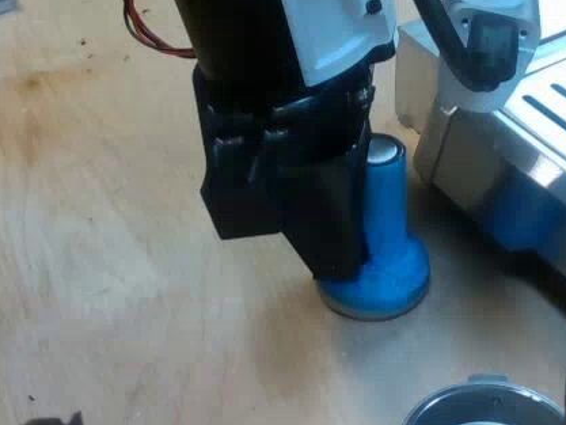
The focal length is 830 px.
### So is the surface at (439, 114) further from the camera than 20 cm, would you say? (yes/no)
Yes.

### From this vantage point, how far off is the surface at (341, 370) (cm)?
32.9 cm.

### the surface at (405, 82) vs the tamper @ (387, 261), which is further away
The surface at (405, 82).

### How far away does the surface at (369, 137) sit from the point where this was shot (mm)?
319 mm.

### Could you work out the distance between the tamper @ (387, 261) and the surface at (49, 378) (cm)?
14.6 cm.

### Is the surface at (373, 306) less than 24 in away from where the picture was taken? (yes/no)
Yes.

